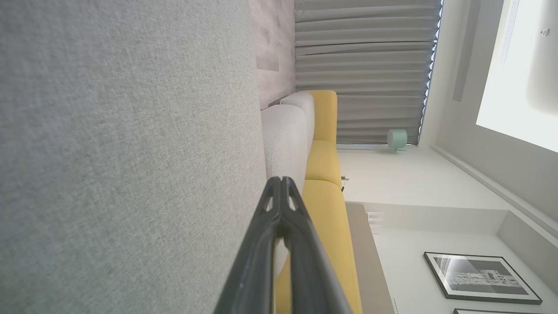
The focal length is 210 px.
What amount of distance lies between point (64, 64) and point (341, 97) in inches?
146.12

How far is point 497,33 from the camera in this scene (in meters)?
2.210

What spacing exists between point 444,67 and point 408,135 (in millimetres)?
1086

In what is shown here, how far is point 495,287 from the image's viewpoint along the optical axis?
1.374 m

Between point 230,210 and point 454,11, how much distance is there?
163.17 inches

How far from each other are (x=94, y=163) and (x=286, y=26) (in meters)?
2.937

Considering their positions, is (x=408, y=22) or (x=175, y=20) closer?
(x=175, y=20)

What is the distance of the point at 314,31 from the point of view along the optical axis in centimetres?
317.5

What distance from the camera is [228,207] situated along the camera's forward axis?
24.9 centimetres

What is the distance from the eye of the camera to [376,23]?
2999 mm

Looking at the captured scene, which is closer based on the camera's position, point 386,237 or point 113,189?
point 113,189

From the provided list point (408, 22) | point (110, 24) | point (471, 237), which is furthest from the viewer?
point (408, 22)

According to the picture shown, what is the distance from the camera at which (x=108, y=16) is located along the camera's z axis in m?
0.110

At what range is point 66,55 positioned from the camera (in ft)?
0.301

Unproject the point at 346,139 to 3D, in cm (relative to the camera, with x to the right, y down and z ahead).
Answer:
(118.3, -47.2, 372.2)

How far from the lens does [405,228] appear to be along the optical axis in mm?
2016

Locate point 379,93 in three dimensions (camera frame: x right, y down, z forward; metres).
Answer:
(1.597, -1.154, 3.343)

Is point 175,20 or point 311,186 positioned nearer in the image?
point 175,20

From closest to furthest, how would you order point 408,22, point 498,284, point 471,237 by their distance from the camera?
point 498,284, point 471,237, point 408,22

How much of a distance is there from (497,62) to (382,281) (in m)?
2.819

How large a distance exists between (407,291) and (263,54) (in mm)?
2019

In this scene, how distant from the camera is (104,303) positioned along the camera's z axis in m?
0.110

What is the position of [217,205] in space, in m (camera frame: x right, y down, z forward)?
(-0.065, 0.041, 0.224)
